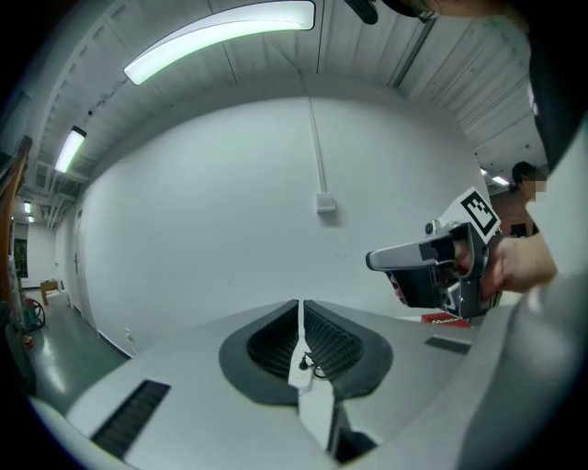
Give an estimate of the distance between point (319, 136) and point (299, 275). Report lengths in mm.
803 millimetres

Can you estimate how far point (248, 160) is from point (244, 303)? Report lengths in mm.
781 millimetres

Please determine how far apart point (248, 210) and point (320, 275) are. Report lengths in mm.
487 millimetres

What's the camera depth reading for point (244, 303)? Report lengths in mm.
640 millimetres

